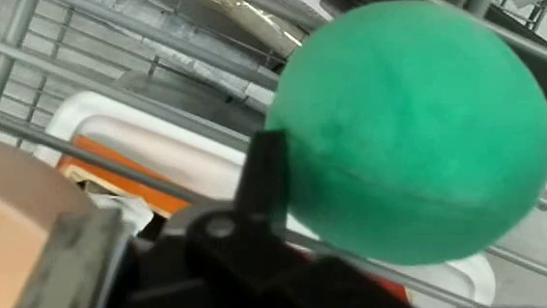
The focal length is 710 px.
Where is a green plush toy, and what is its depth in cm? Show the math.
Pixel: (409, 110)
Edge pixels: (375, 4), (447, 260)
Size in the image = √((447 − 375)² + (260 − 4)²) = 266 px
Actual size ≈ 6.5 cm
Depth = focal length × actual size ÷ size in the image = 710 × 6.5 ÷ 266 = 17.3 cm
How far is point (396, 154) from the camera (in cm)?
15.6
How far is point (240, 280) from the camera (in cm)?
10.3
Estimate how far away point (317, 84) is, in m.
0.166
